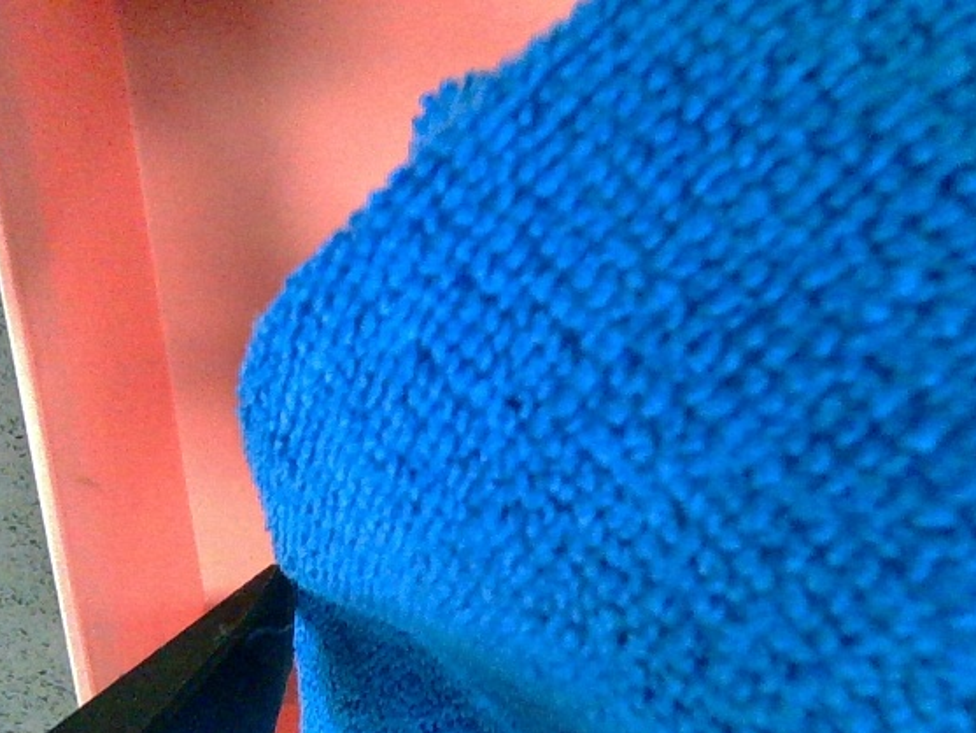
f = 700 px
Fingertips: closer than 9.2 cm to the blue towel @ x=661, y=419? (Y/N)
Y.
